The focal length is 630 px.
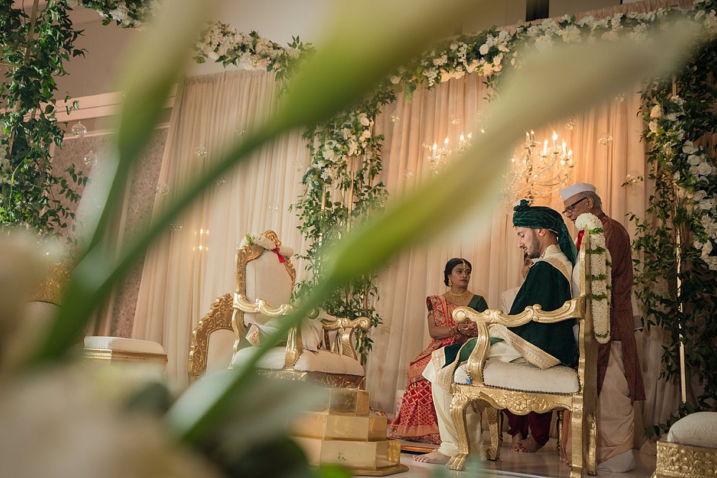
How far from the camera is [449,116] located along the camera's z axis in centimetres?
679

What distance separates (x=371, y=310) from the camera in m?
5.93

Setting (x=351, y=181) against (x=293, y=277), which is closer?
(x=293, y=277)

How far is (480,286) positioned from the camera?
6281mm

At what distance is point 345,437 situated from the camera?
2965mm

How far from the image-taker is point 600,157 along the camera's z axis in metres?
6.04

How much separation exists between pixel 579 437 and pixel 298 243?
443cm

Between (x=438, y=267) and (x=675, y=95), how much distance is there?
268cm

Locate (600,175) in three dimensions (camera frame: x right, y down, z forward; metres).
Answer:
(2.28, -0.60, 5.98)

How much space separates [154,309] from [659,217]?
5.52m

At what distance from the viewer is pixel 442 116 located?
22.4ft

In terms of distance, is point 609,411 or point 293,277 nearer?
point 609,411

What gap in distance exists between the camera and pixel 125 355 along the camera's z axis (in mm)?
4492

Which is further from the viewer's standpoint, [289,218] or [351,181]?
[289,218]

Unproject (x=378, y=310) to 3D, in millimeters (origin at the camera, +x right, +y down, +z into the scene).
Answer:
(213, 747, 6633)

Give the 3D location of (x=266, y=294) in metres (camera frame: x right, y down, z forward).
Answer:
(-0.62, 0.38, 4.32)

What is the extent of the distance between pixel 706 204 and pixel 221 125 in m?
5.46

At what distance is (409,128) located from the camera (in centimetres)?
703

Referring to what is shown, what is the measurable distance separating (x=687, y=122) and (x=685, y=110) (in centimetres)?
11

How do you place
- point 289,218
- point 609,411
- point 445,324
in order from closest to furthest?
point 609,411
point 445,324
point 289,218

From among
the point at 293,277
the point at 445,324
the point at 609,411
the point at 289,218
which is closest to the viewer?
the point at 609,411

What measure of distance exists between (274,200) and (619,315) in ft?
14.4

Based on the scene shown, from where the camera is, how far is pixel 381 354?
6504 mm
